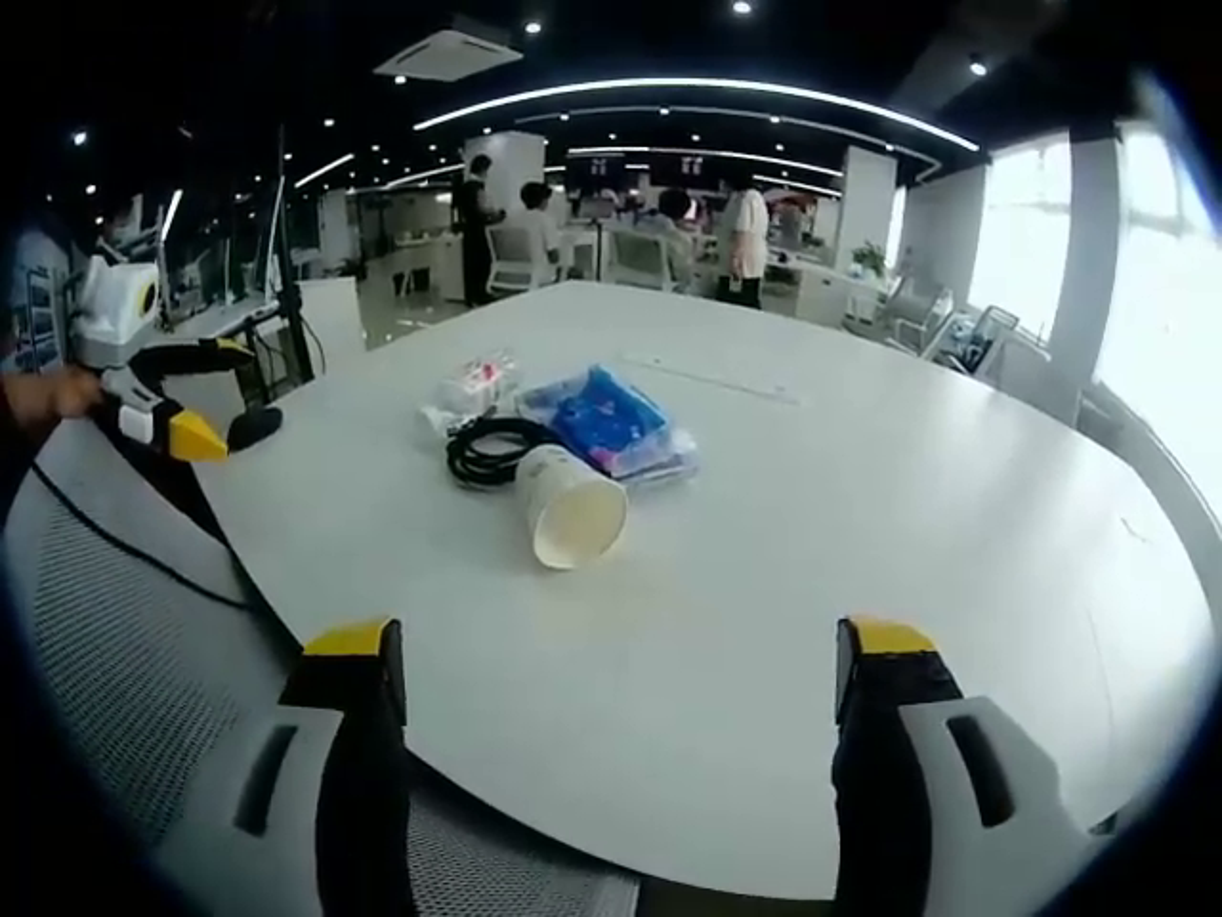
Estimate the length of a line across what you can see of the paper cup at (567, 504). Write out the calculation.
Real span ~ 6.9 cm
Endpoints: (526, 516), (623, 489)
Span in pixels = sqrt((623 - 526)**2 + (516 - 489)**2) = 101 px
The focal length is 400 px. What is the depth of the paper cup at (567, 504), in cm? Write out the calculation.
Distance from the camera = focal length * real span / span in pixels = 400 * 6.9 / 101 = 27.3 cm
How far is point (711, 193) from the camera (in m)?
2.625
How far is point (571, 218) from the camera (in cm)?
327.7
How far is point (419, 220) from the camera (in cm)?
459.4
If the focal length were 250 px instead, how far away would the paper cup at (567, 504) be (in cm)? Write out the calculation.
Distance from the camera = focal length * real span / span in pixels = 250 * 6.9 / 101 = 17.1 cm
